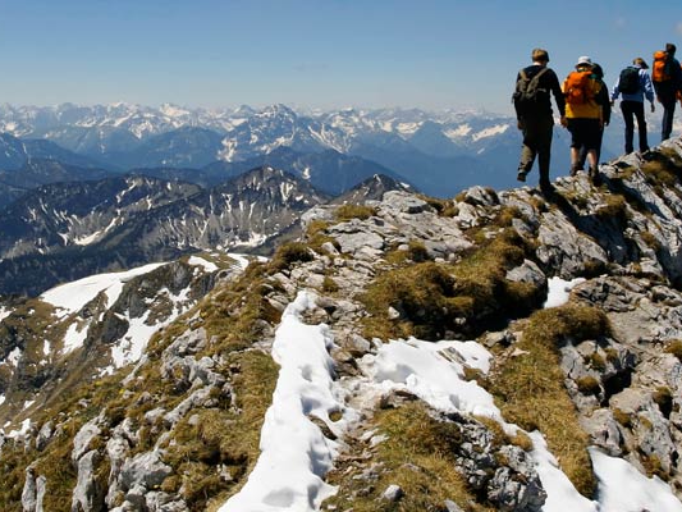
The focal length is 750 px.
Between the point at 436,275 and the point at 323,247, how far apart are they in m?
4.25

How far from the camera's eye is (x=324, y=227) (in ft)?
87.0

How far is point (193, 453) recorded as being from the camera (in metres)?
13.5

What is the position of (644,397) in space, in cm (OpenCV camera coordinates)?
(776, 364, 1982)

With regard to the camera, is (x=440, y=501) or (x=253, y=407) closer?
(x=440, y=501)

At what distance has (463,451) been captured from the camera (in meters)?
13.5

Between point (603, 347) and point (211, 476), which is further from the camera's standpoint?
point (603, 347)

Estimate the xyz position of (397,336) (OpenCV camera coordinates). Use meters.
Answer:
(1.41, 2.04, 19.27)

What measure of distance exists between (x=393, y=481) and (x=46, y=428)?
13571mm

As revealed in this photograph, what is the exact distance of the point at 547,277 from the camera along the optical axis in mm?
25337

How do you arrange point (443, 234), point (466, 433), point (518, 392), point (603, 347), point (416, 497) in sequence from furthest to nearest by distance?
point (443, 234), point (603, 347), point (518, 392), point (466, 433), point (416, 497)

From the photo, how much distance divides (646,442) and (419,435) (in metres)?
7.50

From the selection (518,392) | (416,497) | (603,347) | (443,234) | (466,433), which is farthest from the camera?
(443,234)

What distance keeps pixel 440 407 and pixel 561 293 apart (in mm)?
11009

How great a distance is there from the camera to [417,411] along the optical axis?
14.2 metres

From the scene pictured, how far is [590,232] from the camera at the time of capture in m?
29.5

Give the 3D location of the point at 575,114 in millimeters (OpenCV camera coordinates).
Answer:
(8270, -5013, 27250)

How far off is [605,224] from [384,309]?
14.2 metres

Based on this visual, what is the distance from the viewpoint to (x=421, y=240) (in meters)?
25.6

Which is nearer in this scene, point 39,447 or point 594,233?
point 39,447

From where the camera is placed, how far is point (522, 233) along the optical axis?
26.9 metres

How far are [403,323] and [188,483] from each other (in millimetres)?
8754

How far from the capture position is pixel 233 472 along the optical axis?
12.9 metres
